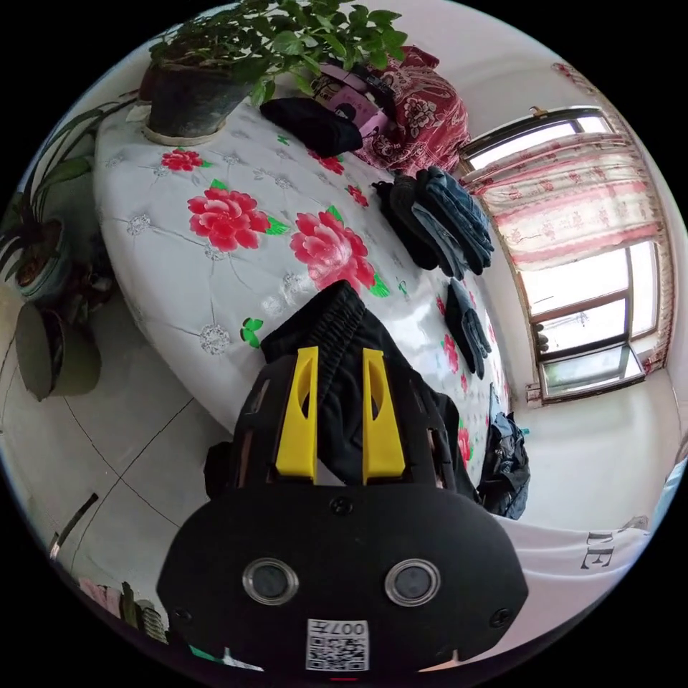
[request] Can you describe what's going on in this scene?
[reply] A gripper is over a dark piece of clothing on a white surface printed with big red flowers. Folded clothes and a potted plant are also on the surface. A window with a patterned pink and white curtain lets in light, and more plants stand on the tiled floor.
[request] What's the depth to the point at column 451, row 377?
[reply] 0.719 m
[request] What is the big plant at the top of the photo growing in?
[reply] A dark pot
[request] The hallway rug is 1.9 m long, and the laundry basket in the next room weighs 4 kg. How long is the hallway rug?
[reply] 1.9 m
[request] If I'm looking through this camera, how far away is the point seen at column 215, row 271?
[reply] 0.229 m
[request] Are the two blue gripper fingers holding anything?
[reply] The fingers are yellow, not blue.
[request] If you stretched a string from the point seen at column 215, row 271 straight to the point at column 368, row 259, how long would it be?
[reply] 0.363 m
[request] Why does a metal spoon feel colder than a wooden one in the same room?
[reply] Metal carries heat away from your hand faster than wood does.
[request] Distance of the point at column 489, row 490 from the lens?
[reply] 0.783 m
